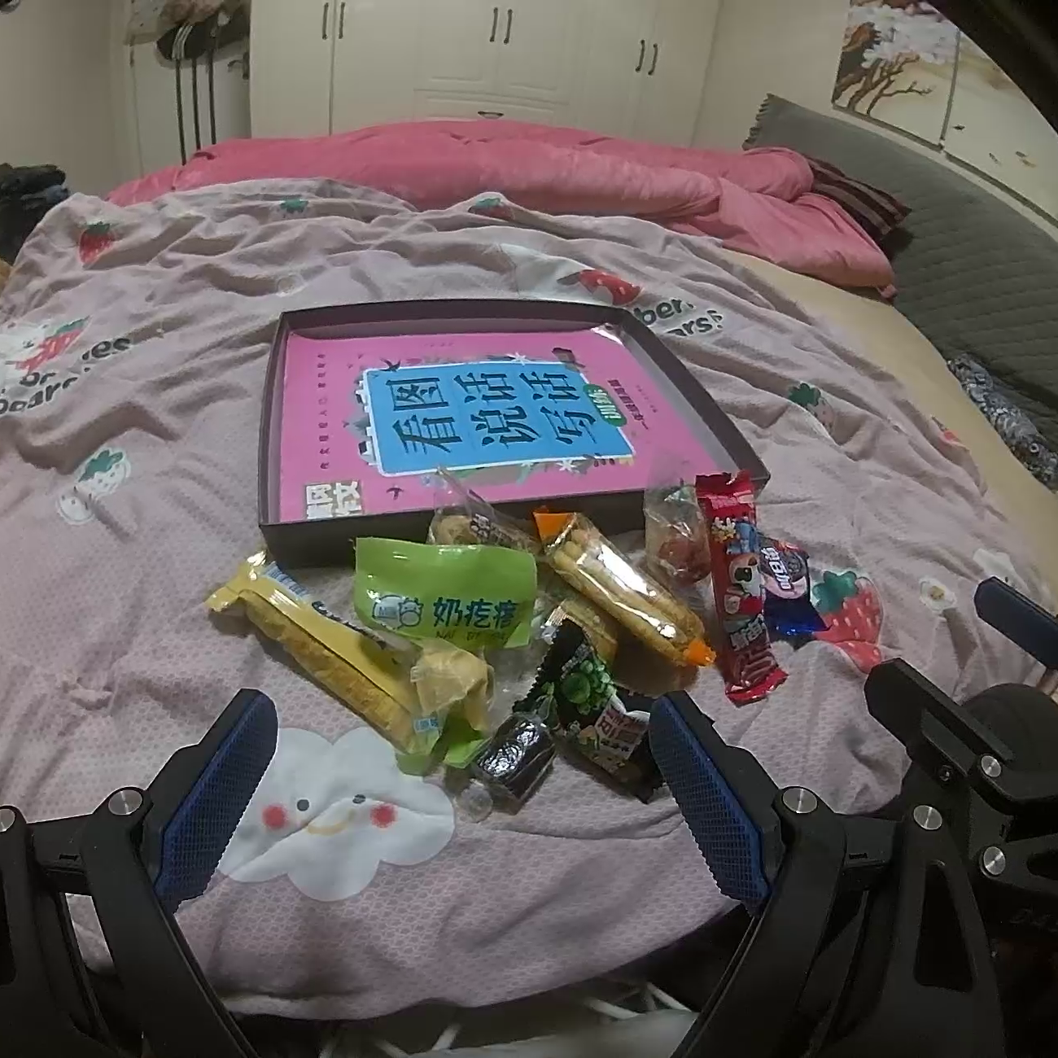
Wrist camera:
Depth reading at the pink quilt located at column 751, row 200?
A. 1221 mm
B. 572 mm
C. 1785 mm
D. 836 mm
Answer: D.
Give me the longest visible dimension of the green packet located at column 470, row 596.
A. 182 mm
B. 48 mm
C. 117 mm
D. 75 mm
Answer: D.
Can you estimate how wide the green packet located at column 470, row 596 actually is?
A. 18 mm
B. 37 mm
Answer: B.
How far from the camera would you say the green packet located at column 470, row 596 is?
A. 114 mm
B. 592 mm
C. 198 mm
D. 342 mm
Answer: C.
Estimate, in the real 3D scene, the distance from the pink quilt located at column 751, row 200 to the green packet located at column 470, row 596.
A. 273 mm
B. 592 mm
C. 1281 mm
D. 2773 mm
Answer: C.
